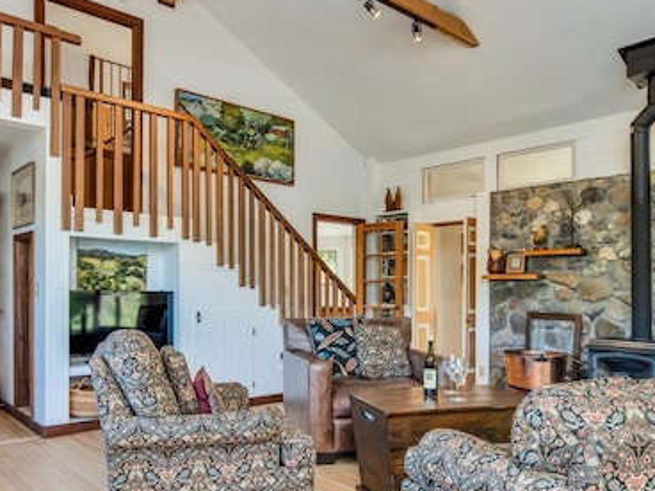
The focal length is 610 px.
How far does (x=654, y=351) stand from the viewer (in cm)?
505

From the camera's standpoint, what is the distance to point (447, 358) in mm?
3982

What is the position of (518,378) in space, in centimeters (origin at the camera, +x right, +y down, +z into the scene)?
(180, 124, 583)

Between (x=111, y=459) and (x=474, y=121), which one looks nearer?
(x=111, y=459)

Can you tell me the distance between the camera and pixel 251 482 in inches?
115

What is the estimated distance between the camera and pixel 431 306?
7611 millimetres

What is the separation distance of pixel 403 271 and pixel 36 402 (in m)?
4.36

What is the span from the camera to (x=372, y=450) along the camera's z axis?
347 centimetres

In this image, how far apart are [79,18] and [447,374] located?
6.54 m

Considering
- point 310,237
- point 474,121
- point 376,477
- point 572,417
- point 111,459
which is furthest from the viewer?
point 310,237

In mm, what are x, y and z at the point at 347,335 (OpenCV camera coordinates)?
(164, 729, 5012)

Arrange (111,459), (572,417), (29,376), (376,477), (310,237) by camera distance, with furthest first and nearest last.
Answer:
(310,237) → (29,376) → (376,477) → (111,459) → (572,417)

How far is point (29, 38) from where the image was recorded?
611cm

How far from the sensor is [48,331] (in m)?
4.94

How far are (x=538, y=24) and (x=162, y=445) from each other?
467cm

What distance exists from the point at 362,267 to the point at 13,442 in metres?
4.76

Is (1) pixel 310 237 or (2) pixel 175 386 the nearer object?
(2) pixel 175 386

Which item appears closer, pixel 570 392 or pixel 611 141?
pixel 570 392

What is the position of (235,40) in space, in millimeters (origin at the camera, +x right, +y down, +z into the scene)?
(-1167, -2615, 7540)

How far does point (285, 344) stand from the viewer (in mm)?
4983

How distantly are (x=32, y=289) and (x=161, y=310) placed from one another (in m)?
1.12

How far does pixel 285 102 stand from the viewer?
7961 mm

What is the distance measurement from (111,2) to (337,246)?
14.8 ft
